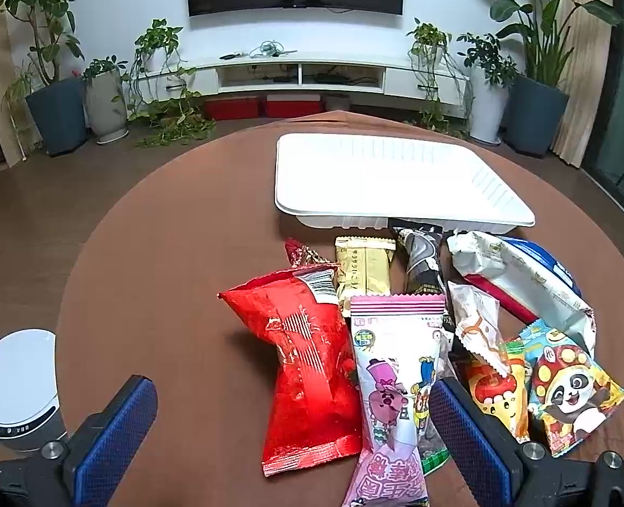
In terms of depth, which comes first from the camera: pixel (494, 269) or pixel (535, 153)?
(a) pixel (494, 269)
(b) pixel (535, 153)
=> a
Which is at less depth: pixel (71, 427) or pixel (117, 122)?
(a) pixel (71, 427)
(b) pixel (117, 122)
=> a
How far away does pixel (370, 97) sit from the point where this was shot?
(a) 4.1 m
(b) 2.0 m
(c) 8.3 m
=> b
For this image, determine the depth of pixel (432, 128).
(a) 1.0 m
(b) 1.9 m
=> b
How far apart, point to point, are pixel (328, 46) and pixel (494, 269)?
(a) 2.1 m
(b) 3.8 m
=> a
